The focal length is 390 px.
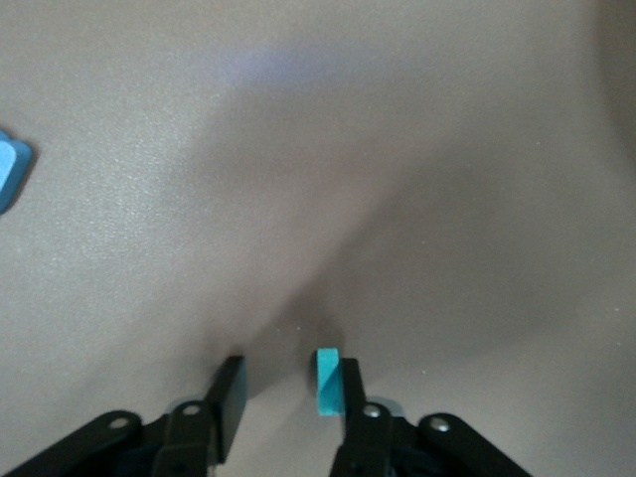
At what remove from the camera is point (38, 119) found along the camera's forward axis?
0.437 ft

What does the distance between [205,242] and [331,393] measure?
0.247 ft

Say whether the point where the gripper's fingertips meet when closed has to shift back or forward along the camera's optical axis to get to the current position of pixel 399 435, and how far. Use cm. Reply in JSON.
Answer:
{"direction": "back", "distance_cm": 5.3}

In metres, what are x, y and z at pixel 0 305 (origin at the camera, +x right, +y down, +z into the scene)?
(-0.120, 0.025, 0.143)

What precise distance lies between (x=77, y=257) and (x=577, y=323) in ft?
0.70

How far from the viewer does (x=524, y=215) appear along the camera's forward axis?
16.1cm

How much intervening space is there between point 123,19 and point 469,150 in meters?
0.14

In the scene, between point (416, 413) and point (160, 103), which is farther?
point (416, 413)

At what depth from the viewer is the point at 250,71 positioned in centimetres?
13.8

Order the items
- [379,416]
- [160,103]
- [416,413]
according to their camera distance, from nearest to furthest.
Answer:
1. [379,416]
2. [160,103]
3. [416,413]

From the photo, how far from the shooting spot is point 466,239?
160mm

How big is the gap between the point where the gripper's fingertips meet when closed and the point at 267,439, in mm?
30

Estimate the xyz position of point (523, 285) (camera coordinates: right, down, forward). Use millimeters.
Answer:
(88, 20, 167)

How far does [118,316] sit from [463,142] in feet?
0.50

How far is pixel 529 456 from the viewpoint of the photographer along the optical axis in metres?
0.18

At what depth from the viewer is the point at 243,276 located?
15.2 cm

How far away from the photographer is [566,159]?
15.8cm

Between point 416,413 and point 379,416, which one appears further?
point 416,413

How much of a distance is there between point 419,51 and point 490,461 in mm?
135

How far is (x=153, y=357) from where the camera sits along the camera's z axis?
0.504 feet

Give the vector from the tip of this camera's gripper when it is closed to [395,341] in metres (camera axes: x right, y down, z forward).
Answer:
(0.043, -0.016, 0.001)

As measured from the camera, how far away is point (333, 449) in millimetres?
171

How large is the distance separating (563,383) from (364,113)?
15.5 cm

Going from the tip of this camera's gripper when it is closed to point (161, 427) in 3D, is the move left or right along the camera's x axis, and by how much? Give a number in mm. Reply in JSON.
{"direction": "left", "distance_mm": 37}

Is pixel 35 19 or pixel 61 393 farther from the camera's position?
pixel 61 393

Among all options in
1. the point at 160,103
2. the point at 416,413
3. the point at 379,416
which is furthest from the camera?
the point at 416,413

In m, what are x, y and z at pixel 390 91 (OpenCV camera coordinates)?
(0.026, -0.056, 0.145)
